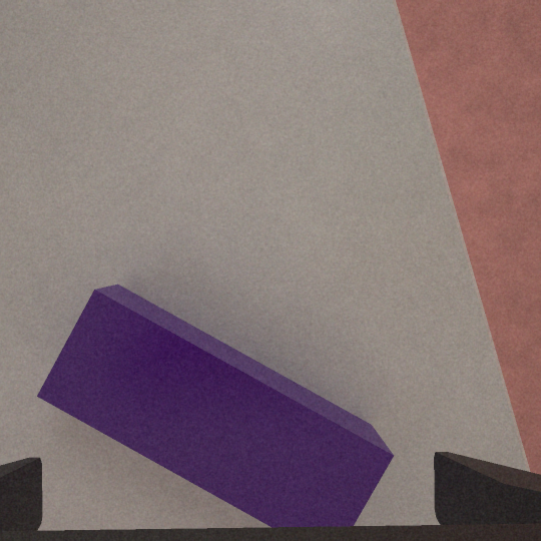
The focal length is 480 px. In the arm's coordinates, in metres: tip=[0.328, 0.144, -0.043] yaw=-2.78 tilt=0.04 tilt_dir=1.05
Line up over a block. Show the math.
Block: pixel (214, 415)
Where the gripper would land: (240, 422)
Gap right in the picture ≈ -0.009 m
Gap up in the picture ≈ 0.002 m
Picture right, in the arm's axes = (cos(yaw), sin(yaw)) = (cos(-2.78), sin(-2.78)) = (-0.935, -0.354)
Picture up, in the arm's axes = (-sin(yaw), cos(yaw)) = (0.354, -0.935)
Move = gap right * picture right + gap up * picture up = -0.009 * (-0.935, -0.354) + 0.002 * (0.354, -0.935) = (0.009, 0.001) m
New position = tip + move = (0.328, 0.144) + (0.009, 0.001) = (0.337, 0.145) m
Length of the move = sqrt(0.009^2 + 0.001^2) = 0.009 m
Lined up before the move (within 0.02 m)? 0.009 < 0.02, so yes
